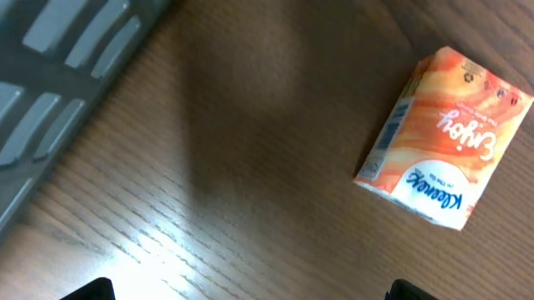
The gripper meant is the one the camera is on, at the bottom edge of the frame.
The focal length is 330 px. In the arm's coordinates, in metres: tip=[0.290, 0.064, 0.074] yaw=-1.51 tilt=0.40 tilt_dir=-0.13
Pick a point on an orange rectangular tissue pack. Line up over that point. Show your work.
Orange rectangular tissue pack: at (460, 110)
Where the gripper would land: (232, 232)
Gap right in the picture ≈ 0.106 m
Gap up in the picture ≈ 0.065 m
Picture right, in the arm's axes = (cos(yaw), sin(yaw)) = (cos(-1.51), sin(-1.51)) = (0.061, -0.998)
Picture up, in the arm's axes = (-sin(yaw), cos(yaw)) = (0.998, 0.061)
Move = gap right × picture right + gap up × picture up = 0.106 × (0.061, -0.998) + 0.065 × (0.998, 0.061) = (0.071, -0.102) m
New position = tip + move = (0.290, 0.064) + (0.071, -0.102) = (0.361, -0.038) m
Length of the move = √(0.071² + (-0.102)²) = 0.124 m
Lined up to begin with (within 0.02 m)? 0.124 ≥ 0.02, so no
